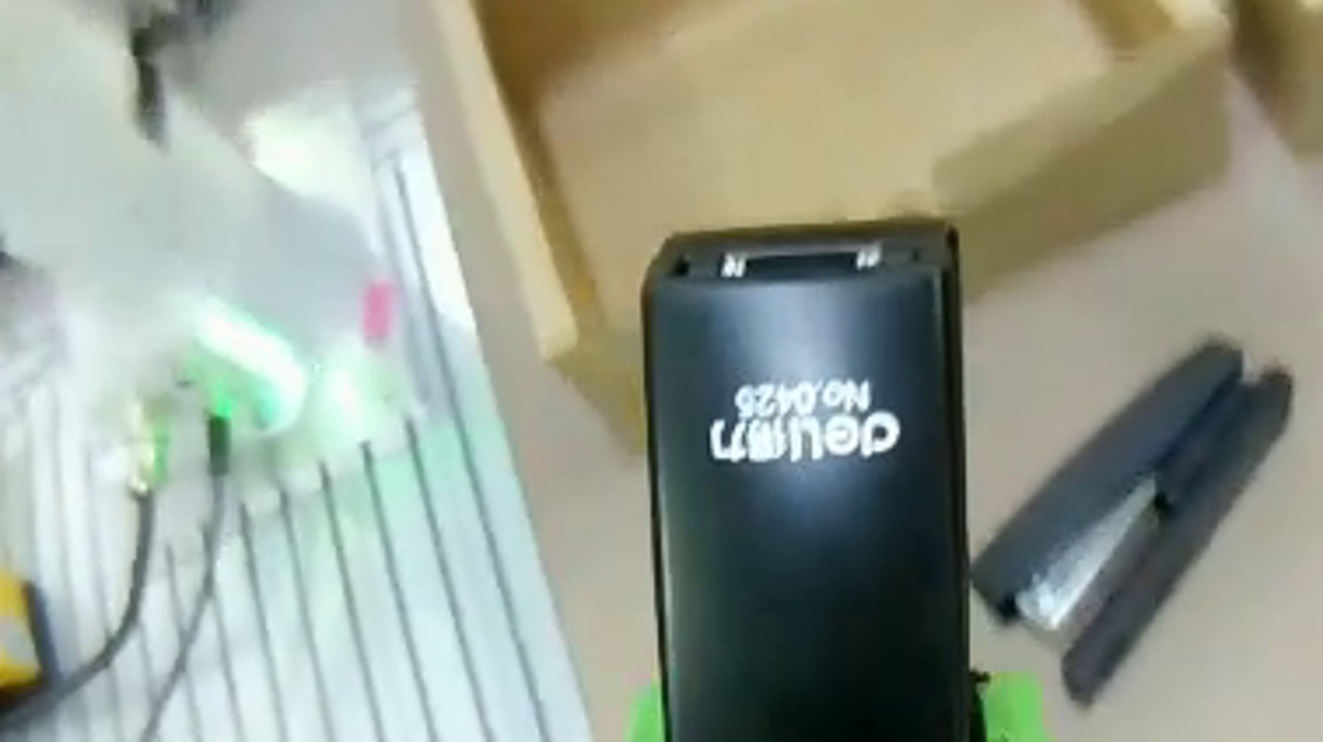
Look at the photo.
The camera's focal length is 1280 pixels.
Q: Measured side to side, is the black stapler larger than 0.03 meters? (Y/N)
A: Y.
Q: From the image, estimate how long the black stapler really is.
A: 0.107 meters.
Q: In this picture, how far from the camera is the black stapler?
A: 0.387 meters.
